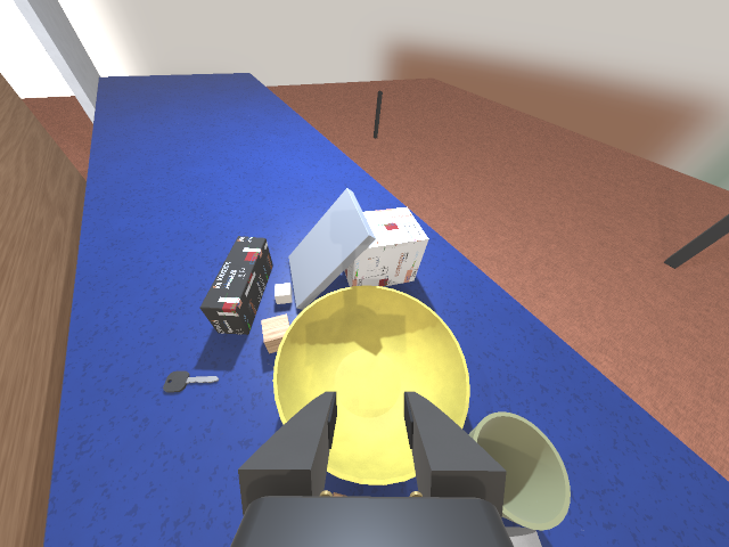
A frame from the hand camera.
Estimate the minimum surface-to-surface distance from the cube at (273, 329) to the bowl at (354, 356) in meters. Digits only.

0.016

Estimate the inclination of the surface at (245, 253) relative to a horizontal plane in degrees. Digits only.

0

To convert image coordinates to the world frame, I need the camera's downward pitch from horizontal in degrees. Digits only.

48

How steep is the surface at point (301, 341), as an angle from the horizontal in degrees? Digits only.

61

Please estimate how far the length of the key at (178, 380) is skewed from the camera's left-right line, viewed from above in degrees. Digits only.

5

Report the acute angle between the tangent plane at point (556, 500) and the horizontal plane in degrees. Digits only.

82

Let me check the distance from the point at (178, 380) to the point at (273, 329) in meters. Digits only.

0.107

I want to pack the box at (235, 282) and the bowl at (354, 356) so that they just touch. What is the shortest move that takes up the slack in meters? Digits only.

0.063

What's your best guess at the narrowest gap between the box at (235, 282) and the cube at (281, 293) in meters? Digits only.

0.018

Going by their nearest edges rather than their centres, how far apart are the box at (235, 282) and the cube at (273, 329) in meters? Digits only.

0.019

